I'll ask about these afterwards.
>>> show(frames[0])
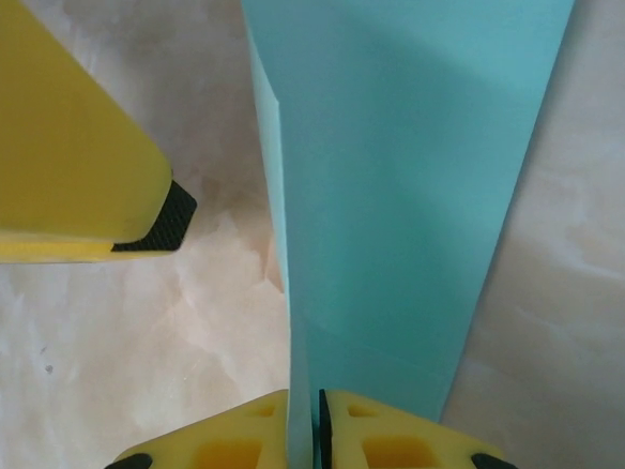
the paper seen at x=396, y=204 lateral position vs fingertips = 0.021 m to the right.
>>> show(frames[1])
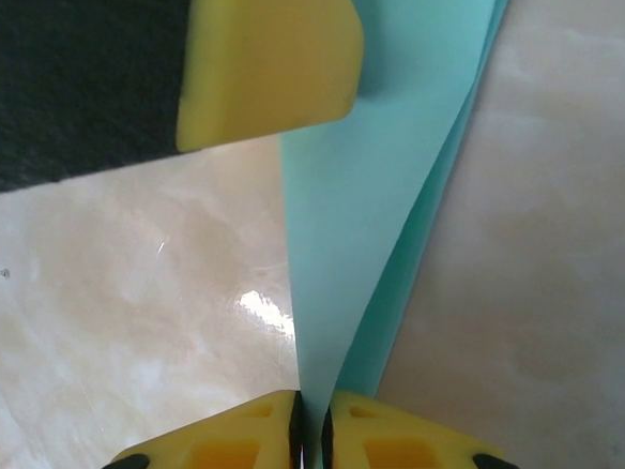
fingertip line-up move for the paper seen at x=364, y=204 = 0.010 m to the right and 0.044 m up.
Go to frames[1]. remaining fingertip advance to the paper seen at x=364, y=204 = 0.013 m.
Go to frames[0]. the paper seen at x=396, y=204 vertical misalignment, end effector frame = 0.037 m up.
